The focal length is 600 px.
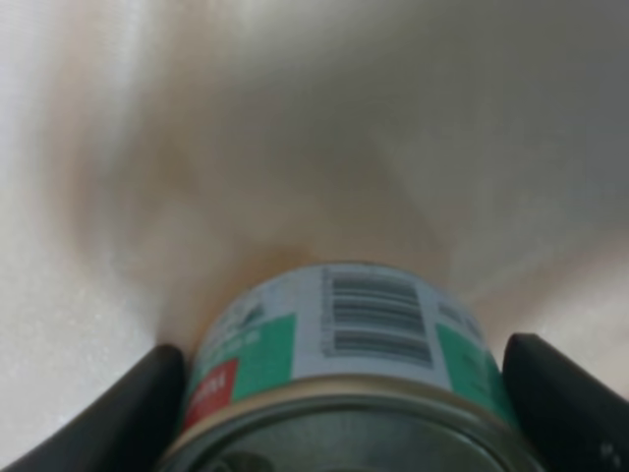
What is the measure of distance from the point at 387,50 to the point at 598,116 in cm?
4.8

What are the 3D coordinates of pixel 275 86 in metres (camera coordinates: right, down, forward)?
(-0.008, -0.029, 0.120)

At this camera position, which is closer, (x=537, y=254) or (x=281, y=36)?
(x=281, y=36)

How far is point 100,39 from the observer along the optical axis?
0.114 meters

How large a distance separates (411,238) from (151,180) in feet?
0.194

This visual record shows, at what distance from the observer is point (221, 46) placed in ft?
0.381

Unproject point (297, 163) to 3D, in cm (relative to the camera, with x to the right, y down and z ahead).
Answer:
(-0.3, -1.5, 12.8)

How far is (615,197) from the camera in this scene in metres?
0.136

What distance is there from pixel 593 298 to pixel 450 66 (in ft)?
0.231

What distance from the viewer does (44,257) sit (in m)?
0.134

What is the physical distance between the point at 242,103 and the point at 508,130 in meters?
0.056

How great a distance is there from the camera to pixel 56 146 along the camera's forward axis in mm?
123

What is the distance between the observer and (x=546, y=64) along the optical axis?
122 mm

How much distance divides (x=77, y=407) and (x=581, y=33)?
0.145 meters

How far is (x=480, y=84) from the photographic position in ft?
0.402

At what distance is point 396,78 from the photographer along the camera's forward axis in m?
0.121

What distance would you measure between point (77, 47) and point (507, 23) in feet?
0.272

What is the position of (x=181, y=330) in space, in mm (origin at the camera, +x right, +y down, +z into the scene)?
(-32, 24, 145)

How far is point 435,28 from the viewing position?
11.7cm

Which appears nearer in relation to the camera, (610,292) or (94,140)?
(94,140)

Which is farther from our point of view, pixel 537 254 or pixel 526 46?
pixel 537 254
